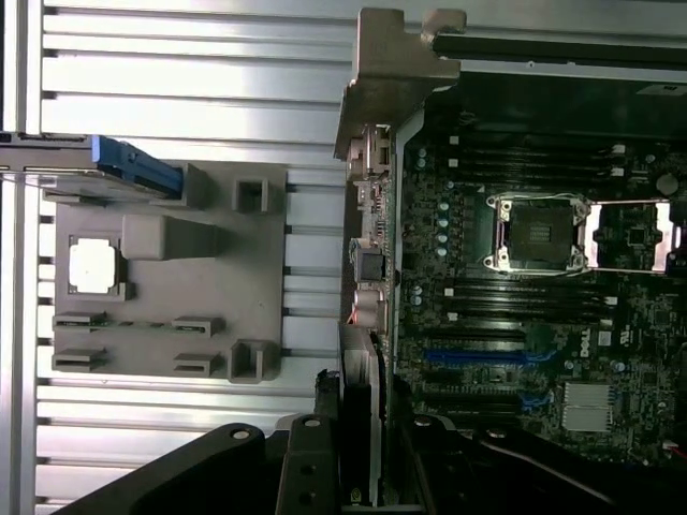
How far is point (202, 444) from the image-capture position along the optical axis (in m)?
0.095

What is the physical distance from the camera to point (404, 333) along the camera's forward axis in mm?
392

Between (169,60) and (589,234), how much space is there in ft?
1.395

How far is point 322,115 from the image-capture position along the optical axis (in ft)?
1.322

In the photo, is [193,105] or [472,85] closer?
[472,85]

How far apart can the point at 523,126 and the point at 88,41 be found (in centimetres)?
41.4

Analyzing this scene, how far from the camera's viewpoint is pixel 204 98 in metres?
0.403

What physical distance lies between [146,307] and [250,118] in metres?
0.207

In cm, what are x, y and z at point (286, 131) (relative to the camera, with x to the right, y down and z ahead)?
(-5.4, -12.5, 40.3)

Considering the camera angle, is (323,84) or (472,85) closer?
(472,85)

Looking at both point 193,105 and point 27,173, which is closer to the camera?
point 27,173

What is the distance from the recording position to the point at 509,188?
0.385 m

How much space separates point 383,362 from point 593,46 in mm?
225

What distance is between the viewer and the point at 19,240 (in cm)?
40.6

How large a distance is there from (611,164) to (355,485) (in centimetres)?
38.3

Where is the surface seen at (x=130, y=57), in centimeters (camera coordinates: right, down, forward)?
(-20.4, -19.8, 40.3)

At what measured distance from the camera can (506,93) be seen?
0.907ft

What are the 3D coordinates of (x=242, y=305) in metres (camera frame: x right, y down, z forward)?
(-0.096, 0.041, 0.405)

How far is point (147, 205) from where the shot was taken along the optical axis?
1.303 feet

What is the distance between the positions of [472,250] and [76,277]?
365 mm

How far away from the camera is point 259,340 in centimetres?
40.5
